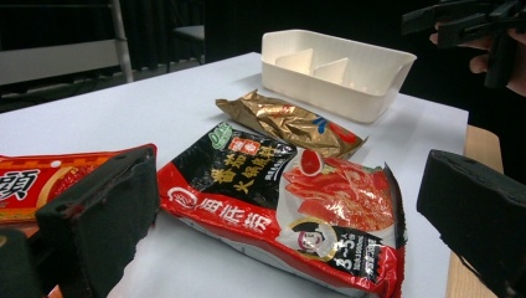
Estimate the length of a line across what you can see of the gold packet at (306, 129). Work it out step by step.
Real size ≈ 17.0 cm
Edge pixels: (233, 100), (356, 149)
Size in pixels = sqrt((356 - 233)^2 + (149 - 100)^2) = 132 px
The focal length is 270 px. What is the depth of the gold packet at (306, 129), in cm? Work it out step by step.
Distance from the camera = focal length * real size / size in pixels = 270 * 17.0 / 132 = 34.8 cm
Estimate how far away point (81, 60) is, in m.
1.516
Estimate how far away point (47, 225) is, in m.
0.053
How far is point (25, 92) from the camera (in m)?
1.730
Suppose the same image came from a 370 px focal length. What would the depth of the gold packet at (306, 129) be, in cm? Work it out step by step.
Distance from the camera = focal length * real size / size in pixels = 370 * 17.0 / 132 = 47.7 cm
